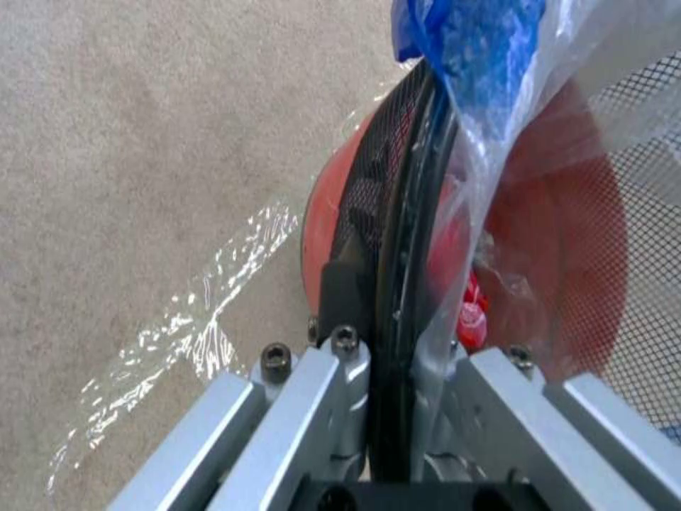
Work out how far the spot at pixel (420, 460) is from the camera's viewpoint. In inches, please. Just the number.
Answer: 3.9
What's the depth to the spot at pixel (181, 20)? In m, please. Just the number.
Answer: 0.458
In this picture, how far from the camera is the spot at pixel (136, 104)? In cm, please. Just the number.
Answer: 42.1
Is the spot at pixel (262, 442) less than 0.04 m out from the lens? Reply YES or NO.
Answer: NO
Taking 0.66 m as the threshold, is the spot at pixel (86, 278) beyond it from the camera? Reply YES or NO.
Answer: NO
